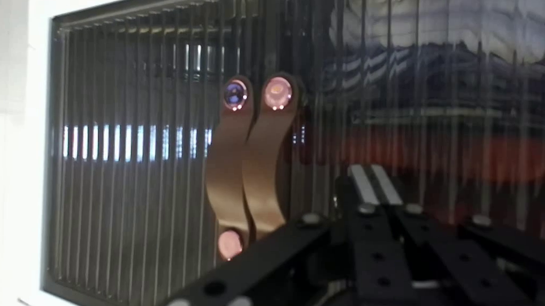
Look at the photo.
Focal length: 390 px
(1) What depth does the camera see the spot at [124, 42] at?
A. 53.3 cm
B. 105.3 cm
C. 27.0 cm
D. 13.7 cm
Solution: C
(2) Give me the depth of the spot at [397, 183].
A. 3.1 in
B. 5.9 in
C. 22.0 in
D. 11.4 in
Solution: B
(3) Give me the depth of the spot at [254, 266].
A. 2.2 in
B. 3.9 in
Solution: B
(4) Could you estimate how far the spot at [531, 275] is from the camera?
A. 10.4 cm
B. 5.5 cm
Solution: A
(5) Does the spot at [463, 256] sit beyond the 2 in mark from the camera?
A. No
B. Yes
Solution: B
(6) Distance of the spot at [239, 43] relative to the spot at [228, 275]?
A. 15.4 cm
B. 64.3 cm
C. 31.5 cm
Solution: A
